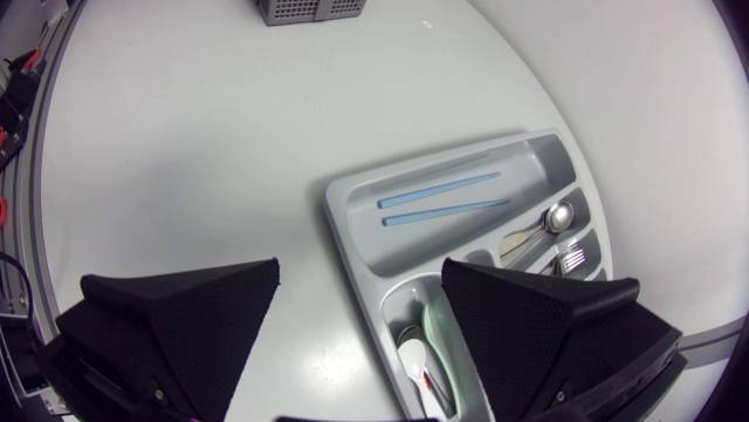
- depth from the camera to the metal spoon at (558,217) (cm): 30
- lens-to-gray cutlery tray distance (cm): 21
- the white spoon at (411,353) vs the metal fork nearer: white spoon
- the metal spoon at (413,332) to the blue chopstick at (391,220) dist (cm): 10
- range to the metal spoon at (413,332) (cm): 20
